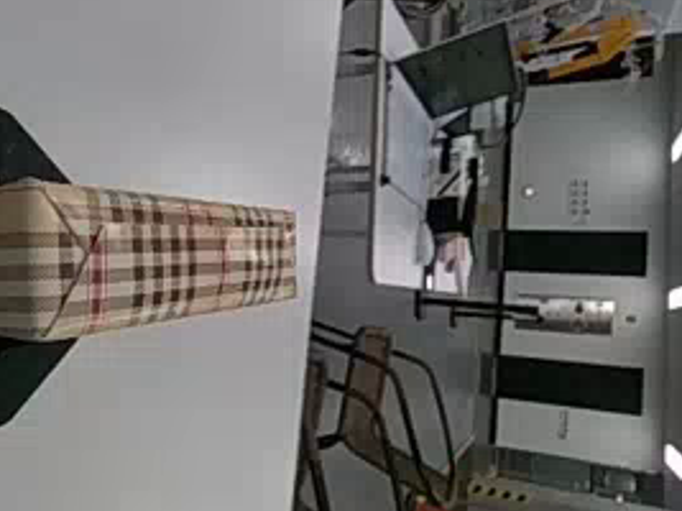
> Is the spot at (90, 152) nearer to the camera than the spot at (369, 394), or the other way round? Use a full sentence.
Between the spot at (369, 394) and the spot at (90, 152), the one that comes first in depth is the spot at (90, 152).
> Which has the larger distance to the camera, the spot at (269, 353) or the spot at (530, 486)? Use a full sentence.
Seen from the camera, of the spot at (269, 353) and the spot at (530, 486) the further one is the spot at (530, 486).
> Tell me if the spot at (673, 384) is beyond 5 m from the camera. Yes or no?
Yes.
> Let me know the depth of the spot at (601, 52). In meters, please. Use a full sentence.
Looking through the camera, the spot at (601, 52) is about 5.99 m away.
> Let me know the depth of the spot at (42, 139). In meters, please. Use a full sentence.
The distance between the lens and the spot at (42, 139) is 0.25 m.
